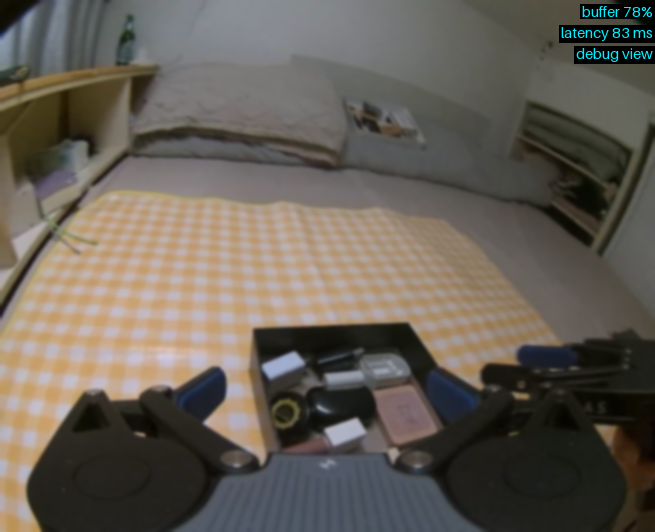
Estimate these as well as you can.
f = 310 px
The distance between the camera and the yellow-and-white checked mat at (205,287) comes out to 17.4 in.
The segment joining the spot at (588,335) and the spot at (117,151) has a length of 58.8 in.
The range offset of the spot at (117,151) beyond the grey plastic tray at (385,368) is 14.1 in.
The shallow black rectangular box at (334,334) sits 14.1 in from the camera.
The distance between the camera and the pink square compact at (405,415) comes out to 12.9 in.
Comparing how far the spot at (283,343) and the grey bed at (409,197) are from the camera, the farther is the grey bed at (409,197).
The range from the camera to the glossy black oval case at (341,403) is 12.2 in.
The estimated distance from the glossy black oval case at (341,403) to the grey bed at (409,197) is 34.0 in.
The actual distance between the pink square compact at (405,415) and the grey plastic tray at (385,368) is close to 2.7 in.
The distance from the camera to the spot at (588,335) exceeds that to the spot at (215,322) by 7.4 in.
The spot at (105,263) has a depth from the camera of 15.9 in.
